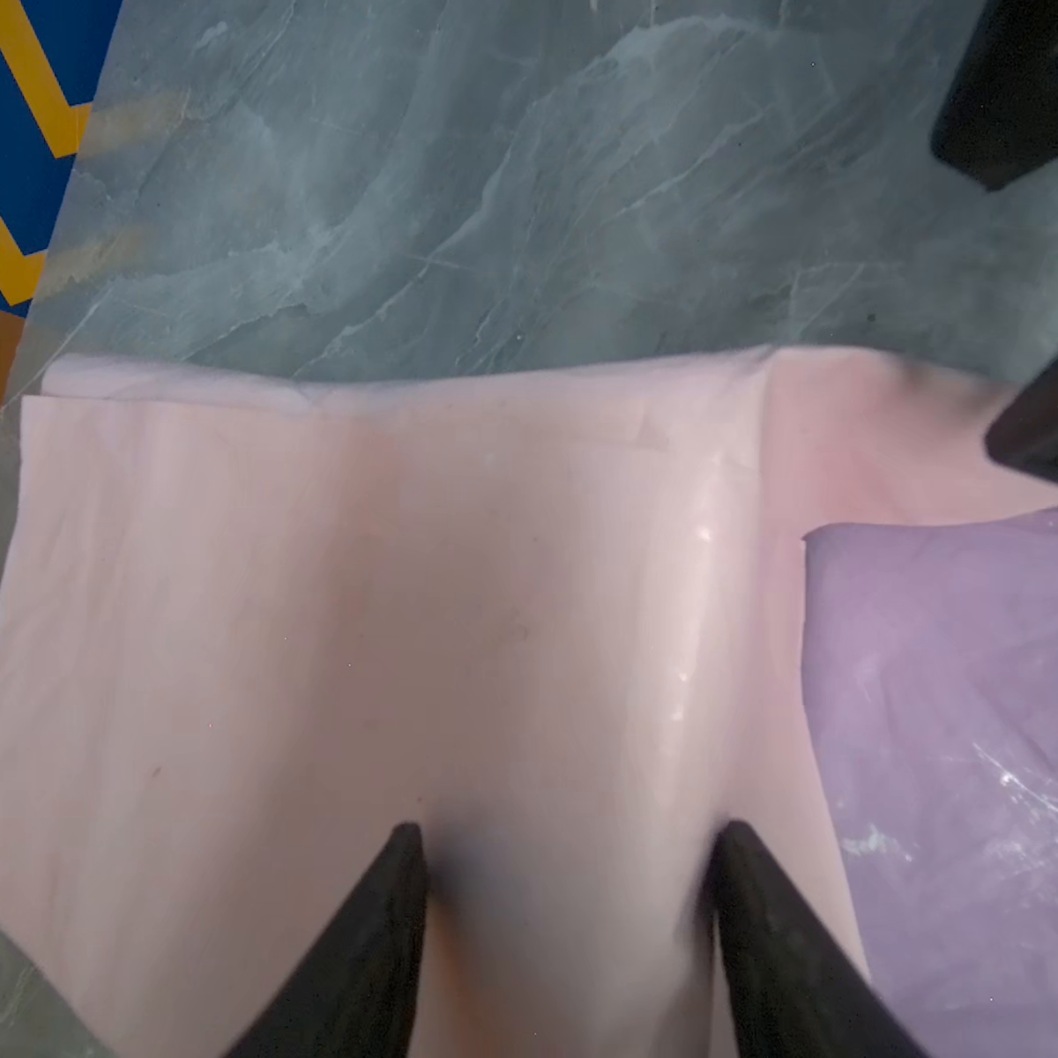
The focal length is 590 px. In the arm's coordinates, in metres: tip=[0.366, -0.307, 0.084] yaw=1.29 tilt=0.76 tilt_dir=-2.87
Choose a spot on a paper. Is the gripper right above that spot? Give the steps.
Paper: pixel (345, 596)
Going straight down, the gripper lands at: (569, 863)
Offset right in the picture ~ -0.040 m
Offset up in the picture ~ 0.041 m
Picture right, in the arm's axes = (cos(yaw), sin(yaw)) = (cos(1.29), sin(1.29)) = (0.277, 0.961)
Picture up, in the arm's axes = (-sin(yaw), cos(yaw)) = (-0.961, 0.277)
Move = offset right * picture right + offset up * picture up = -0.040 * (0.277, 0.961) + 0.041 * (-0.961, 0.277) = (-0.050, -0.027) m
Goal = tip + move = (0.366, -0.307) + (-0.050, -0.027) = (0.316, -0.334) m
Length of the move = sqrt((-0.050)**2 + (-0.027)**2) = 0.057 m
Lined up (within 0.02 m)? 0.057 >= 0.02, so no
